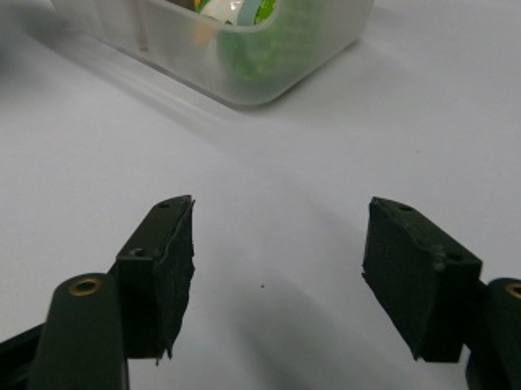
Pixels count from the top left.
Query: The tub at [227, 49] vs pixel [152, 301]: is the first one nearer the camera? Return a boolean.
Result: False
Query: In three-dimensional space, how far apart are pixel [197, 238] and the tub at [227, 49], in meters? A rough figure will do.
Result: About 0.09 m.
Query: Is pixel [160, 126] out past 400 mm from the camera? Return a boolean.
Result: False
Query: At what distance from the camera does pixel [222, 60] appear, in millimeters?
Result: About 178 mm.
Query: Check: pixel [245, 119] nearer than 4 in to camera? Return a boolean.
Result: False
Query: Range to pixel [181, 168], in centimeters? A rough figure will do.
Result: About 17 cm.
